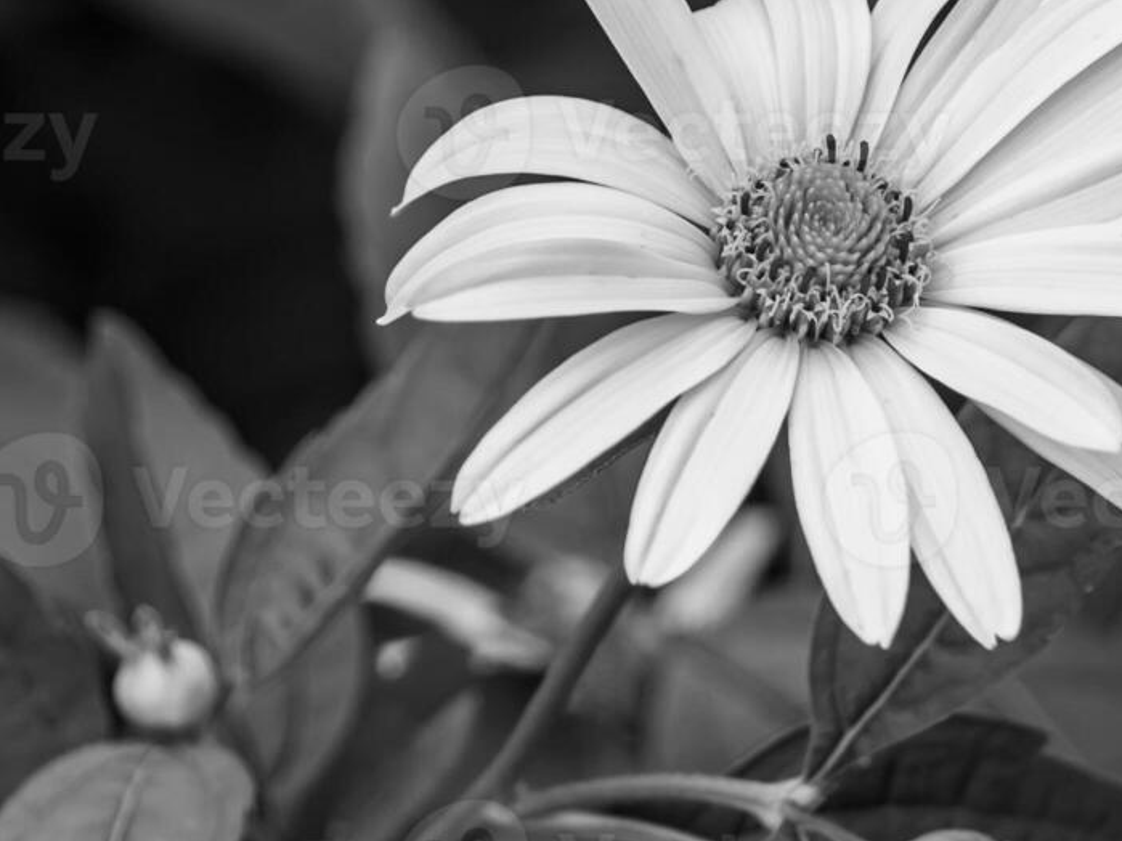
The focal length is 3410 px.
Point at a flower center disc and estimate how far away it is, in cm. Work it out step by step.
Pixel: (821, 247)
Edges: (715, 215), (925, 281)
Apparent size = √((925 - 715)² + (281 - 215)²) = 220 px
True size ≈ 1.5 cm
Depth = focal length · true size / apparent size = 3410 · 1.5 / 220 = 23.2 cm
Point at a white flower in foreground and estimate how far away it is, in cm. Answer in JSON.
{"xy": [861, 236], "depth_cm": 23.5}
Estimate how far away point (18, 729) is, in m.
0.255
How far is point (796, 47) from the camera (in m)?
0.239
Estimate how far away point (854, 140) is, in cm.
24.1
